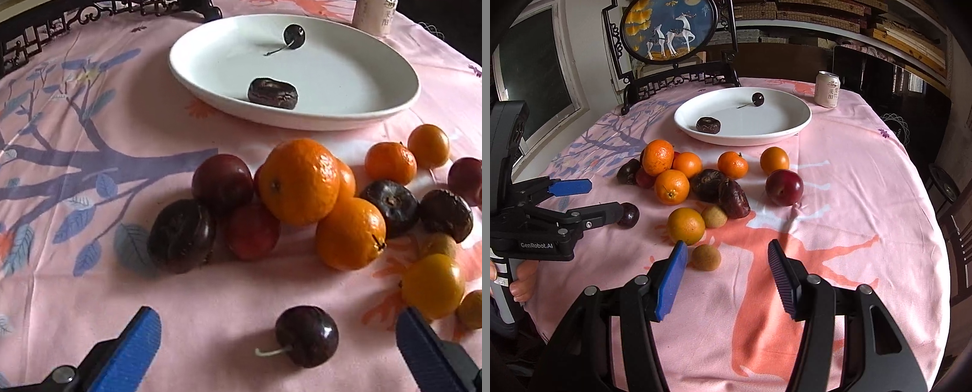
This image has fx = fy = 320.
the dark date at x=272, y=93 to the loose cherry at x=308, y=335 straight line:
0.189 meters
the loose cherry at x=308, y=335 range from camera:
0.131 meters
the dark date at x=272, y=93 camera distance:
0.252 meters
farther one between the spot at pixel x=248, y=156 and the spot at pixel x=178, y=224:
the spot at pixel x=248, y=156
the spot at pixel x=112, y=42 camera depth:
0.422 meters
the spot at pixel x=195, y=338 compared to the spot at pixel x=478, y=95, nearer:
the spot at pixel x=195, y=338
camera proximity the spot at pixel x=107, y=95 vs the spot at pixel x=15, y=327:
the spot at pixel x=15, y=327
